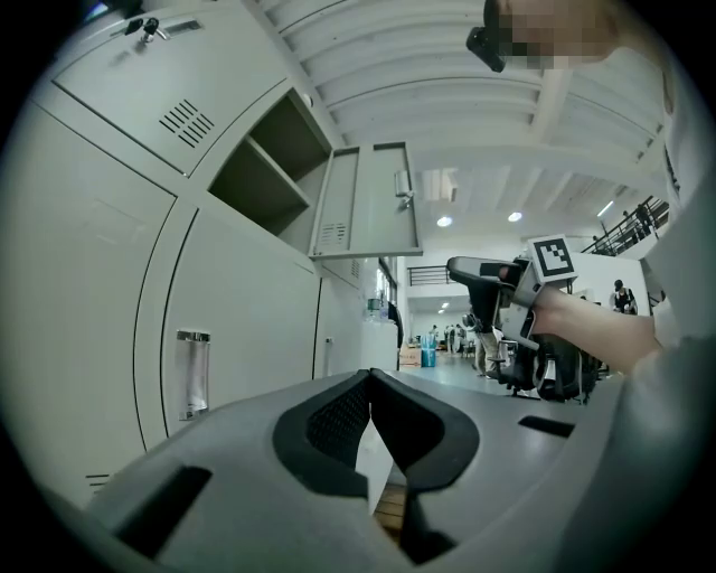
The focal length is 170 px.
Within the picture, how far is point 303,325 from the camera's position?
0.344 meters

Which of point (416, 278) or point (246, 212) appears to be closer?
point (246, 212)

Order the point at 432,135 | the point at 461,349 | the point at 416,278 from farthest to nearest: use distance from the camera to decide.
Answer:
the point at 416,278 > the point at 461,349 > the point at 432,135

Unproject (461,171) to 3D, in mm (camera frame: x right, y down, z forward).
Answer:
(2459, -2876, 3414)

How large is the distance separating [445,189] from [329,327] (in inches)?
207.90

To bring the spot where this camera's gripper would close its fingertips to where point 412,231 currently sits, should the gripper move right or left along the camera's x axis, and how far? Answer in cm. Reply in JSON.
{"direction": "right", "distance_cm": 10.2}

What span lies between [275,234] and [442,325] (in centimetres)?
619.6

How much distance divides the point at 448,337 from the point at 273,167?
633.1 centimetres

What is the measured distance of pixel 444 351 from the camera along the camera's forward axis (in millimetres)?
5335

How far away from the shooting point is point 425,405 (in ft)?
0.206

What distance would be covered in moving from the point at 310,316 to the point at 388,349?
2.229 feet

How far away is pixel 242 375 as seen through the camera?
0.200 metres

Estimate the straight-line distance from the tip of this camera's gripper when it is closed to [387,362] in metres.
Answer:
0.865

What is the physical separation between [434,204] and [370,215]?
5466 millimetres

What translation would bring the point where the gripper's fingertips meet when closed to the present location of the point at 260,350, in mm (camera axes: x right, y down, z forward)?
(-173, 50, 126)

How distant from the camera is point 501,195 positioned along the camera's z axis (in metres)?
3.769

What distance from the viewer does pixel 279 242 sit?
29.0cm

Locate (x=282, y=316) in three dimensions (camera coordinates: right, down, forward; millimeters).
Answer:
(-148, 55, 289)

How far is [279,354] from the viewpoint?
0.895 ft

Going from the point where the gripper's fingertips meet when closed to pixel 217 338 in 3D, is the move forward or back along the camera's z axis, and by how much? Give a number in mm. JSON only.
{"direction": "forward", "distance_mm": 66}

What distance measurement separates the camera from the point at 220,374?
0.557 feet

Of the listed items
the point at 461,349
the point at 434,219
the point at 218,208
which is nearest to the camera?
the point at 218,208

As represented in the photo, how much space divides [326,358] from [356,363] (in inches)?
8.43

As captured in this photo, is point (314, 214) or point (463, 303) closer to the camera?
point (314, 214)

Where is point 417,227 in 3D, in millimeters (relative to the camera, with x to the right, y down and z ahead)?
(122, -131, 357)

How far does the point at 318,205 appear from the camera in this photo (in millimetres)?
429

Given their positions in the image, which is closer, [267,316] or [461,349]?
[267,316]
